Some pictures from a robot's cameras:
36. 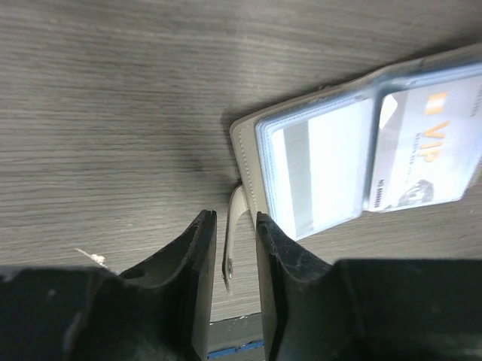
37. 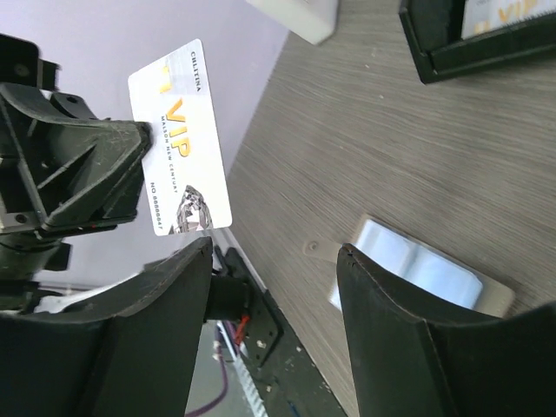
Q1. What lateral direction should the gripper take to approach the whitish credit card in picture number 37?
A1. Left

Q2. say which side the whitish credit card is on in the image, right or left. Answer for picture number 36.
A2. Right

